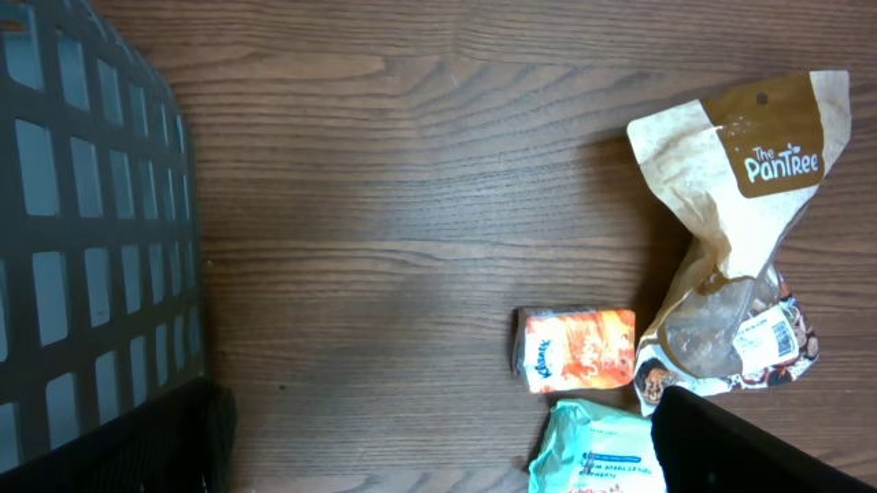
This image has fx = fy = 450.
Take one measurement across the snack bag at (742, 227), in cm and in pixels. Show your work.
Actual size ≈ 19.4 cm
Opposite edges: (738, 88), (747, 379)
Apparent size = √((747 − 738)² + (379 − 88)²) = 291 px
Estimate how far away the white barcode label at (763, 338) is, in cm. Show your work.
Actual size ≈ 3.6 cm
Opposite edges: (755, 316), (773, 365)
Apparent size = √((773 − 755)² + (365 − 316)²) = 52 px
Depth = focal length × actual size ÷ apparent size = 450 × 3.6 ÷ 52 = 31.2 cm
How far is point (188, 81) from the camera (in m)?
0.28
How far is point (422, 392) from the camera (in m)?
0.31
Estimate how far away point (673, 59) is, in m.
0.32
